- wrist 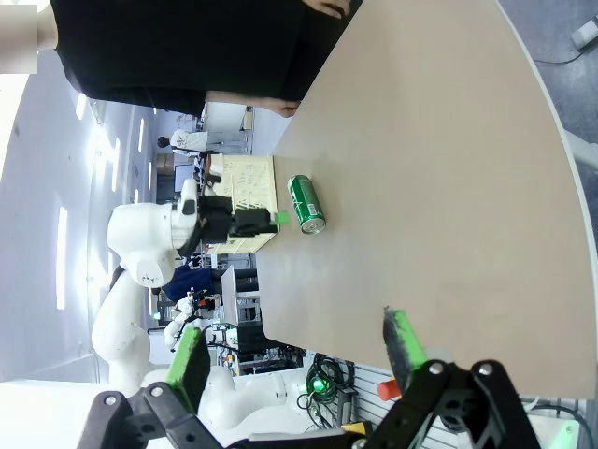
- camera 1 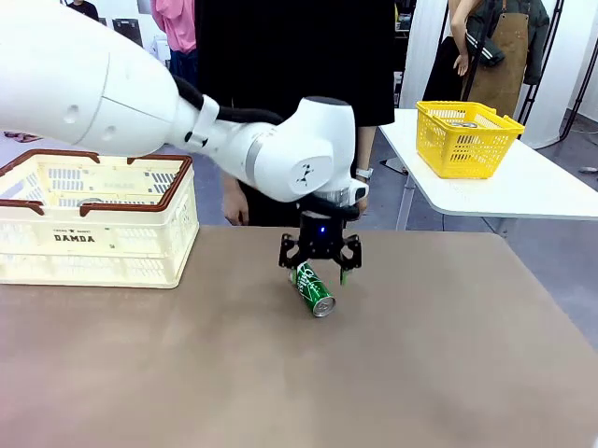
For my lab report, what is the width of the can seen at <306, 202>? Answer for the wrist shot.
51 mm
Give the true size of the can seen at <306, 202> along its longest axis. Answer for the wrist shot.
130 mm
